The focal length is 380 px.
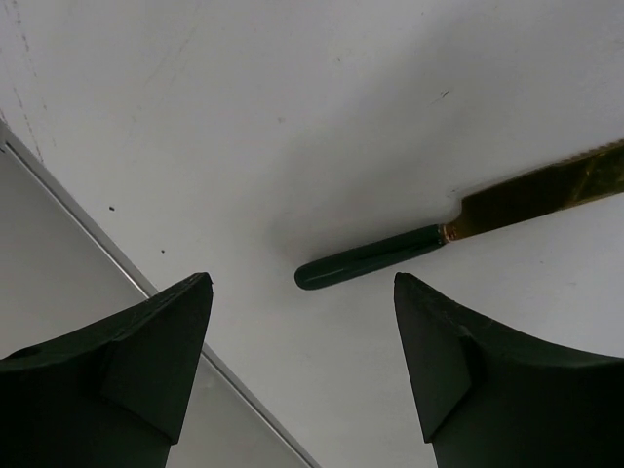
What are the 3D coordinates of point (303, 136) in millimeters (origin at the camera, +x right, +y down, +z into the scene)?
(-5, -43, 160)

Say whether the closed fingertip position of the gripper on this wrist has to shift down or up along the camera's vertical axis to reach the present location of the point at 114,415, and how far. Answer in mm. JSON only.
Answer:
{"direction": "down", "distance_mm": 21}

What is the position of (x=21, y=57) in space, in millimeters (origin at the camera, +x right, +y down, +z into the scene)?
(-175, -109, 225)

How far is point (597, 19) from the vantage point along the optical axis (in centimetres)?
9.8

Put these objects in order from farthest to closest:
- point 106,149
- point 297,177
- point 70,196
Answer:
point 70,196, point 106,149, point 297,177

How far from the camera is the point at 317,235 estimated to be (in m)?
0.187

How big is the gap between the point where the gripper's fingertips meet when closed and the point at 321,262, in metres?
0.039

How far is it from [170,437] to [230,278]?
139mm

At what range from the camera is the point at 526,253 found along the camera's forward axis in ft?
0.462

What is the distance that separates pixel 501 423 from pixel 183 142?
185 mm

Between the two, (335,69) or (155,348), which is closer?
(155,348)

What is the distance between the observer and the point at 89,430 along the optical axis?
2.80 inches

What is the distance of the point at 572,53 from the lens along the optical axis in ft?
0.341

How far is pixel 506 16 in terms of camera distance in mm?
107

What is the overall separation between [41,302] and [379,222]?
0.360 m

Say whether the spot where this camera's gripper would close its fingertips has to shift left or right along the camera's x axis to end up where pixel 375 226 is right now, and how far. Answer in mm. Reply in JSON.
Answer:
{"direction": "right", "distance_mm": 33}

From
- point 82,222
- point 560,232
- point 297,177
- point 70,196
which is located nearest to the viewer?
point 560,232

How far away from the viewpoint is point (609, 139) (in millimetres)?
111

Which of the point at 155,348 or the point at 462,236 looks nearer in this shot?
the point at 155,348

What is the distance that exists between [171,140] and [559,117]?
17.4 centimetres

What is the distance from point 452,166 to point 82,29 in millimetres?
192

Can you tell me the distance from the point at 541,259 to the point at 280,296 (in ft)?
0.459

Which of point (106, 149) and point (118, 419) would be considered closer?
point (118, 419)

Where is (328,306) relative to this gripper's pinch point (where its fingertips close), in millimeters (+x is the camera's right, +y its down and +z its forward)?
(13, 21, 63)

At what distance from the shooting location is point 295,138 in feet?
0.535

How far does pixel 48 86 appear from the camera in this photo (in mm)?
229

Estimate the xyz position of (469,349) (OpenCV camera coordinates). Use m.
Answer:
(0.031, 0.022, 0.077)
